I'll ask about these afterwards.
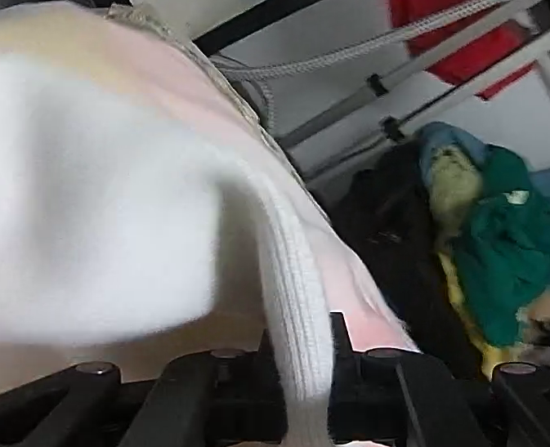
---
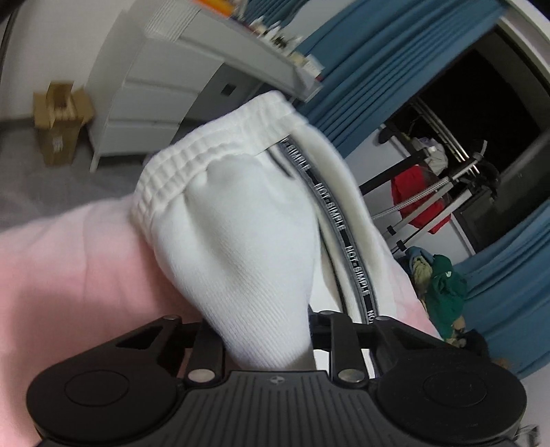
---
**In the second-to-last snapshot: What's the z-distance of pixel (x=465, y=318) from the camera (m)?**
1.48

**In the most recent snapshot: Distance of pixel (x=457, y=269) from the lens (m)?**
1.58

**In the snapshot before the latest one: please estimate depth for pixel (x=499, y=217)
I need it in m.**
1.50

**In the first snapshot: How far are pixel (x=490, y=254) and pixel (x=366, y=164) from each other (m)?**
0.54

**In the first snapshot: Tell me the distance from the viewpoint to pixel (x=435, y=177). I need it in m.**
1.62

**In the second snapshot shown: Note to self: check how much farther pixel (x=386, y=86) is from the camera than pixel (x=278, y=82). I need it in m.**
0.20

